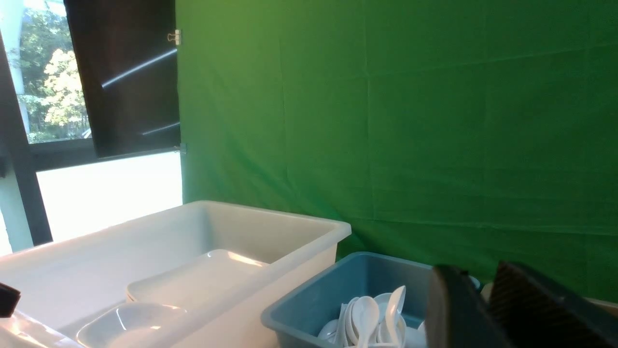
depth reading for the spot at pixel <376, 16>	71.7 centimetres
depth reading for the spot at pixel <257, 90>	87.5 centimetres
depth reading for the spot at pixel <502, 34>	62.8 centimetres
depth reading for the spot at pixel <591, 180>	60.7 centimetres
depth reading for the spot at pixel <460, 317>	8.7 centimetres
